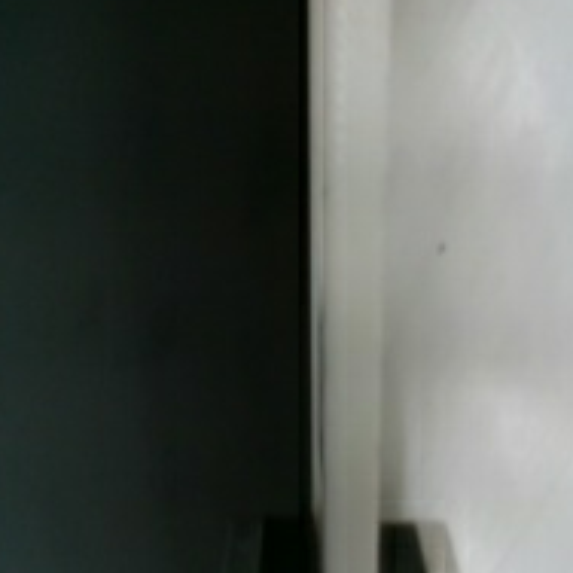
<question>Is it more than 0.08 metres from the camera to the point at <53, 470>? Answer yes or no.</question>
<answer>yes</answer>
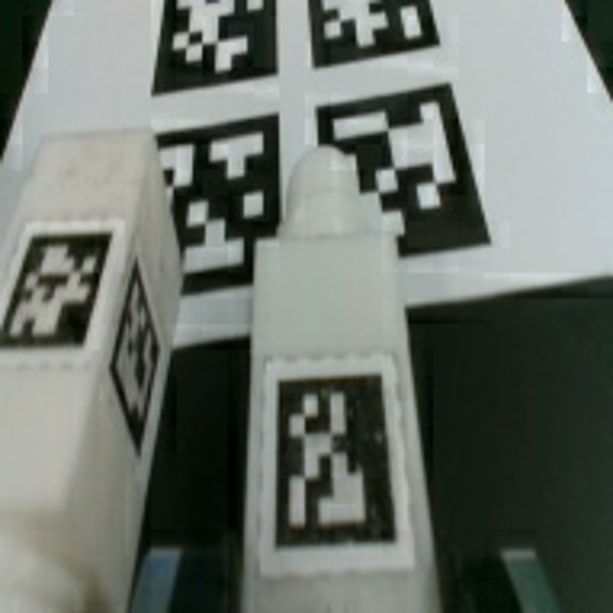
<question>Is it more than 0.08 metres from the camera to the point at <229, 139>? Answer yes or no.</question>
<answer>yes</answer>
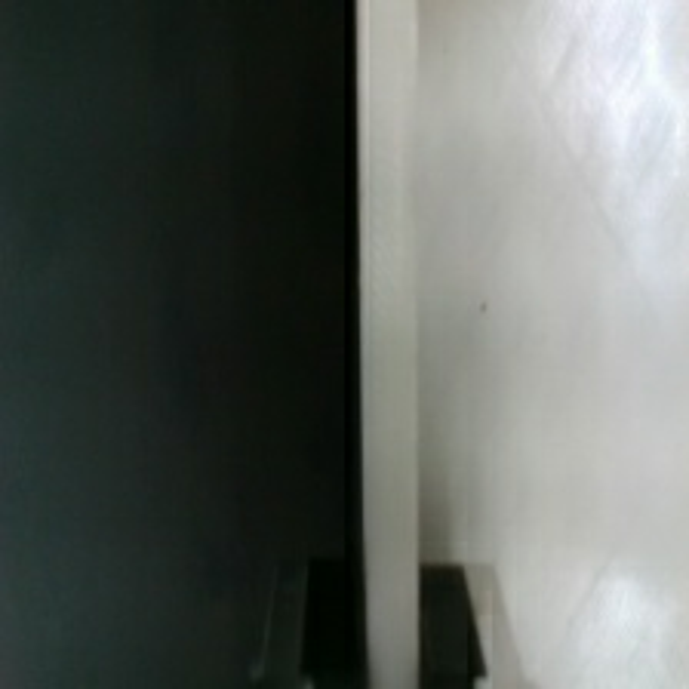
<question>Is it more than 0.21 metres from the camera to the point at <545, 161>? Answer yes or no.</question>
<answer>no</answer>
